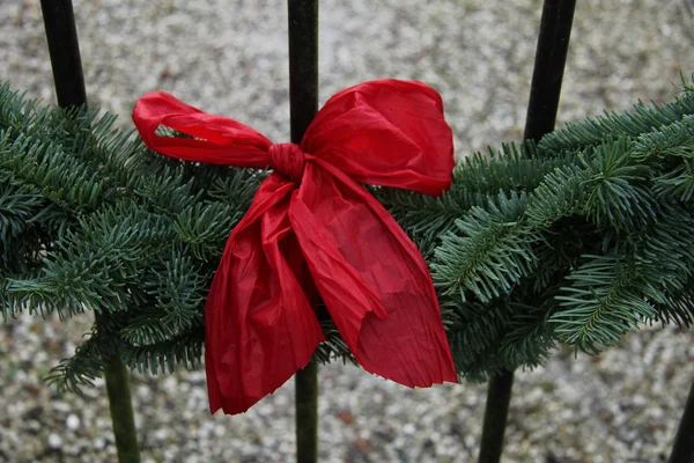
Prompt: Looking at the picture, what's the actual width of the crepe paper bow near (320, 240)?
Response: Roughly 17.3 centimeters

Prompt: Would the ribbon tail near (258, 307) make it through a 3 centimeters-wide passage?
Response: No

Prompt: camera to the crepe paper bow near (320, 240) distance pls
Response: Roughly 73.2 centimeters

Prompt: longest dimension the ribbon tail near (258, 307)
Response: Roughly 14.1 centimeters

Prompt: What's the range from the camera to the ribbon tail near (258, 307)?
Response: Roughly 73.8 centimeters

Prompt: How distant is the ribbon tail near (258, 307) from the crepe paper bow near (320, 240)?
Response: Roughly 5.6 centimeters

